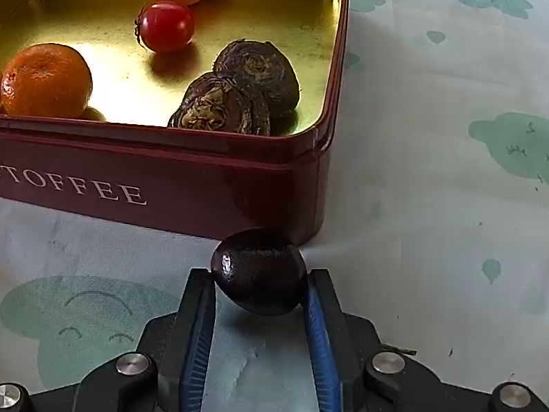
[request] Suppose a sound pulse were emitted from the camera. Which would it hit sooner, the tomato seen at (165, 23) or the dark purple fruit seen at (258, 268)?
[reply] the dark purple fruit
[request] Putting the dark purple fruit seen at (258, 268) and the tomato seen at (165, 23) in a lunchbox without changing their sideways order in the image, on which side does the dark purple fruit seen at (258, 268) end up: right or left?
[reply] right
[request] If the dark purple fruit seen at (258, 268) started tipping sideways toward the tomato seen at (165, 23), which side of the dark purple fruit seen at (258, 268), right or left as the camera sees it, would need a brace?
[reply] left
[request] If the two objects were actually the same size, which would look bigger in the image, the tomato seen at (165, 23) or the dark purple fruit seen at (258, 268)?
[reply] the dark purple fruit
